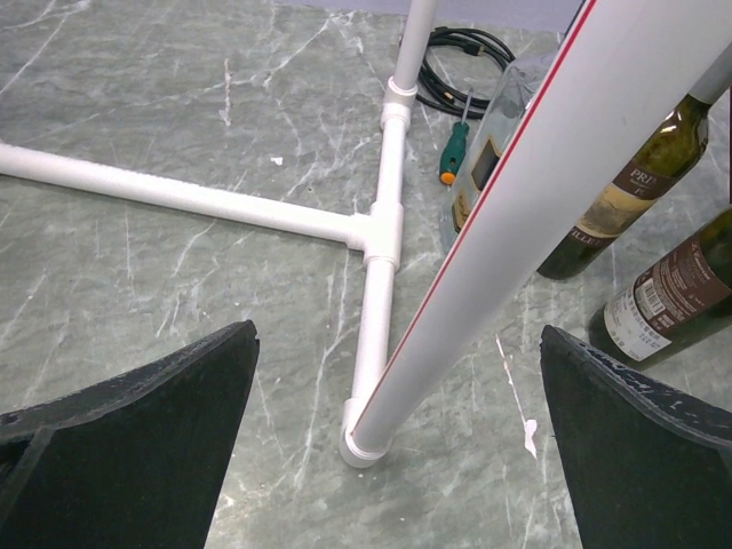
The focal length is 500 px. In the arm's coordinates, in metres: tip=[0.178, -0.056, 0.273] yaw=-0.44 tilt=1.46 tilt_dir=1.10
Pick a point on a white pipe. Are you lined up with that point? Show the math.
White pipe: pixel (642, 46)
Going straight down, the gripper lands at: (314, 485)
Error right in the image ~ 0.020 m
Error up in the image ~ 0.012 m
Image right, in the arm's axes = (cos(yaw), sin(yaw)) = (cos(-0.44), sin(-0.44)) = (0.905, -0.426)
Image up, in the arm's axes = (-sin(yaw), cos(yaw)) = (0.426, 0.905)
Move = error right * image right + error up * image up = 0.020 * (0.905, -0.426) + 0.012 * (0.426, 0.905) = (0.023, 0.002) m
Goal = tip + move = (0.178, -0.056) + (0.023, 0.002) = (0.201, -0.054) m
Length of the move = sqrt(0.023**2 + 0.002**2) = 0.023 m
Lined up (within 0.02 m)? 0.023 >= 0.02, so no
